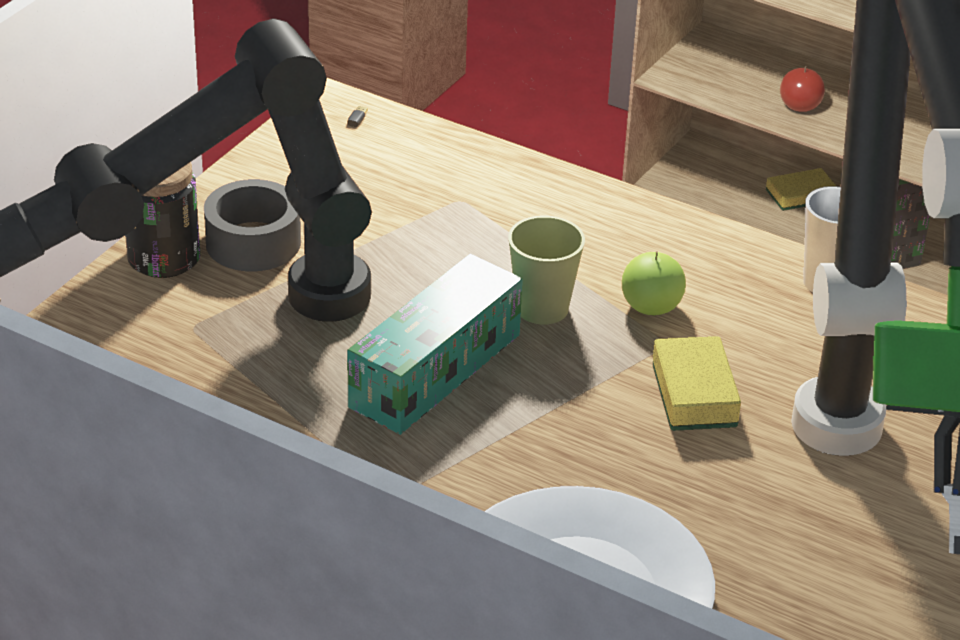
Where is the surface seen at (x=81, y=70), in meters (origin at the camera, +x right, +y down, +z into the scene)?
(-0.462, -0.290, 2.485)

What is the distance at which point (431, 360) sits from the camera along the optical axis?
6.768ft

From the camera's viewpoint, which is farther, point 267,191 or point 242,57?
point 267,191

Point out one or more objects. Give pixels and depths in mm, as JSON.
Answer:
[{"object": "cup", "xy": [546, 265], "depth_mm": 2153}, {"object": "plug", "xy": [357, 116], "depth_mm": 2492}]

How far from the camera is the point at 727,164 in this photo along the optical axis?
3698mm

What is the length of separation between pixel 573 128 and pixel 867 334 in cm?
183.0

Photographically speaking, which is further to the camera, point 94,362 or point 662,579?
point 662,579

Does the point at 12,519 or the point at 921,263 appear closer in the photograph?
the point at 12,519

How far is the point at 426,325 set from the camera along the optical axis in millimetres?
2088

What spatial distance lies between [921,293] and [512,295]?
454mm

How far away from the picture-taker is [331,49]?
3741 mm

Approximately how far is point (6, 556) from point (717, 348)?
732 mm

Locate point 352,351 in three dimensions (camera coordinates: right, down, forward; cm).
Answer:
(-12.2, 3.0, 205.3)

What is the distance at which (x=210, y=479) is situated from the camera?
64.03 inches

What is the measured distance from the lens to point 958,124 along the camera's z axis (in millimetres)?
1629

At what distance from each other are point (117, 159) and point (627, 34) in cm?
186.0

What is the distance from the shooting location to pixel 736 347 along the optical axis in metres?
2.19

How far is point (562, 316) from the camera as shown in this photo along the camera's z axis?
7.275ft
